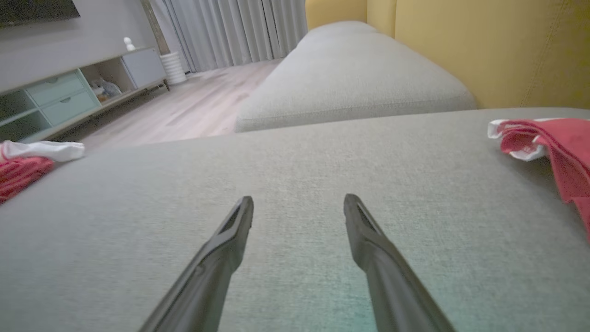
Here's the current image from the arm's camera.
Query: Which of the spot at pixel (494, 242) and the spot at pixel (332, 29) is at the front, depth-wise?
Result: spot at pixel (494, 242)
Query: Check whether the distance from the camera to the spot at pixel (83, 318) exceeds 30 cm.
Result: no
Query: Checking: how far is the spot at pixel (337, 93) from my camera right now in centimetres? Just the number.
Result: 50.8
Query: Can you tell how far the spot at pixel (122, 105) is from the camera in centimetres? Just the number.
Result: 253.6
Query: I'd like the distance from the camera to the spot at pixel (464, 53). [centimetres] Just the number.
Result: 52.7
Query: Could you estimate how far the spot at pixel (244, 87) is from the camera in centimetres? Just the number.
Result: 217.4
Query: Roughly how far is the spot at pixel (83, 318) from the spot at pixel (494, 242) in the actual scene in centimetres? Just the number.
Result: 26.8
